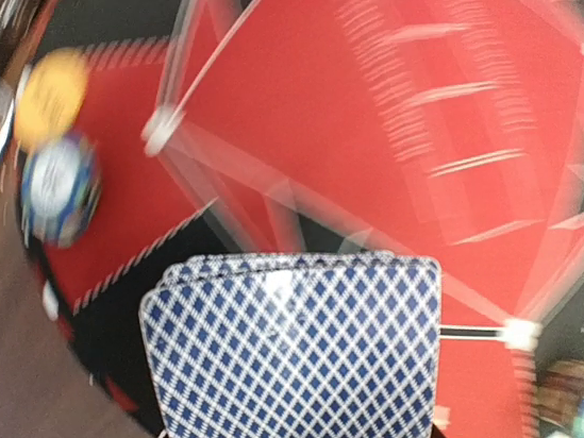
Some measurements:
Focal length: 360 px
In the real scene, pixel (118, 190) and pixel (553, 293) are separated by 24 centimetres, point to point.
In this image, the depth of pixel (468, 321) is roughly 16 centimetres.
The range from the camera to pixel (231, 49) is 17 centimetres.
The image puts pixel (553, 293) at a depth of 16 centimetres.
